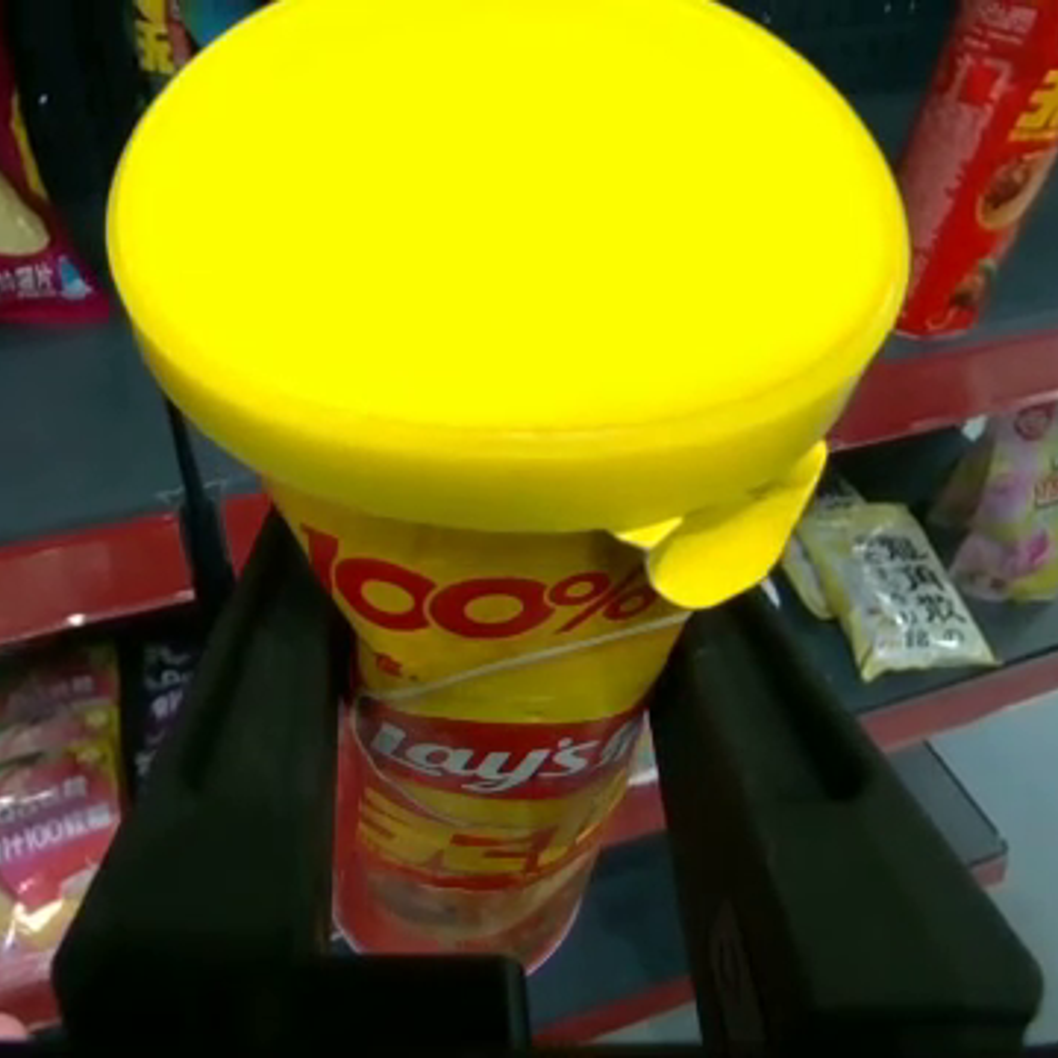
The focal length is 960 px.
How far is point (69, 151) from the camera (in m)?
0.571
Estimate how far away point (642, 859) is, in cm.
115.0
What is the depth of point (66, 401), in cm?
45.5
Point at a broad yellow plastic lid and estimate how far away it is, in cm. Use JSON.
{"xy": [509, 221], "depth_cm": 6.8}
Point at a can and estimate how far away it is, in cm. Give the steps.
Location: (1024, 54)
Edges: (917, 117), (1043, 180)
Apparent size = sqrt((1043 - 917)^2 + (180 - 117)^2) = 141 px
Real size ≈ 6.7 cm
Distance = focal length * real size / apparent size = 960 * 6.7 / 141 = 45.6 cm
